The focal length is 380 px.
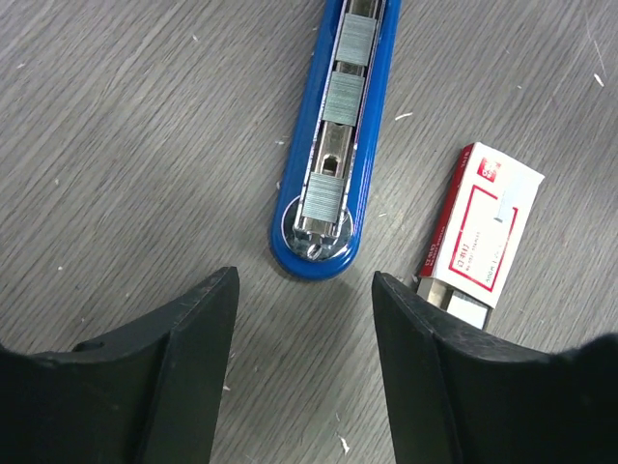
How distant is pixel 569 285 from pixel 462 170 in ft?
0.29

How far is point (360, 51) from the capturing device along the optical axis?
0.539 feet

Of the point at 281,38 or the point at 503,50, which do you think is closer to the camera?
the point at 281,38

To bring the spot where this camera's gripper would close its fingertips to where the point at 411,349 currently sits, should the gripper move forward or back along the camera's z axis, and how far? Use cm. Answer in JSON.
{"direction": "back", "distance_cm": 5.7}

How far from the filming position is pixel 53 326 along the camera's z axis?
0.14 meters

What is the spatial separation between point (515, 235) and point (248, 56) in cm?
14.5

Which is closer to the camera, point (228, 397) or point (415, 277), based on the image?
point (228, 397)

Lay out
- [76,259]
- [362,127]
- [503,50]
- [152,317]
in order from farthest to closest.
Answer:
[503,50] → [362,127] → [76,259] → [152,317]

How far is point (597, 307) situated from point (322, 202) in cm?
16.3

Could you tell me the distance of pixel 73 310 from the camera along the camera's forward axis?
141 millimetres

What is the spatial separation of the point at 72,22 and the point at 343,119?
114 mm

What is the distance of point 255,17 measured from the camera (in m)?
0.17

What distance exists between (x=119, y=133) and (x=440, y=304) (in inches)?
6.05

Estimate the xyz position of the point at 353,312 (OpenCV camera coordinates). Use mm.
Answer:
(20, 35, 167)

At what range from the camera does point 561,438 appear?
0.04 m

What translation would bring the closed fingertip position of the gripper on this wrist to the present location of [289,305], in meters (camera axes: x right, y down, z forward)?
(-0.006, 0.014, 0.011)

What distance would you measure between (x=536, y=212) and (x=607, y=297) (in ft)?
0.21

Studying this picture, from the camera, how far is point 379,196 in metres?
0.17

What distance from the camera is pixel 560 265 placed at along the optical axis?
0.638ft

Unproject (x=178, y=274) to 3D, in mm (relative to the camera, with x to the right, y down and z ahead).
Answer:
(-52, 16, 150)

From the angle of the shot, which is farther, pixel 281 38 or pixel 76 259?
pixel 281 38

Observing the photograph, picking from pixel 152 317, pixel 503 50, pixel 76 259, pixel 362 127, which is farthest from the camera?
pixel 503 50

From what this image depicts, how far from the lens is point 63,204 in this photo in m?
0.14

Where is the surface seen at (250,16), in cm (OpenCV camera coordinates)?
(-2.6, -9.5, 16.4)

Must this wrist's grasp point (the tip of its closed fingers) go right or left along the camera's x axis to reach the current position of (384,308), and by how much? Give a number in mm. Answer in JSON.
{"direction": "right", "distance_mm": 27}

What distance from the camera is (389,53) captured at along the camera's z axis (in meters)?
0.17

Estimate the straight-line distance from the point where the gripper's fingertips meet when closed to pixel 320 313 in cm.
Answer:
2.3
